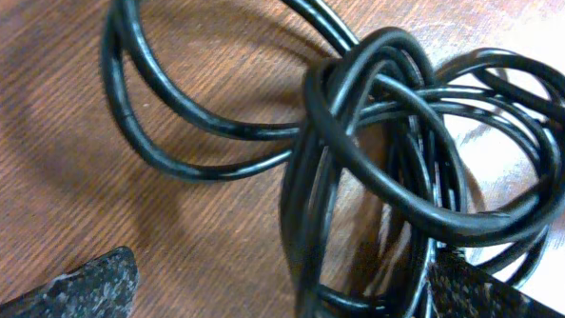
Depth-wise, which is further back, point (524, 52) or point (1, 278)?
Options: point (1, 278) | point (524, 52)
point (524, 52)
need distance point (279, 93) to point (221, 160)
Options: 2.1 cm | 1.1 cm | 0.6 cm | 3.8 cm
3.8 cm
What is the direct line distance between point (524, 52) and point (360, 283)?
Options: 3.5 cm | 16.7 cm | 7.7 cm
16.7 cm
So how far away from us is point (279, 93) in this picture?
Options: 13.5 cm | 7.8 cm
13.5 cm
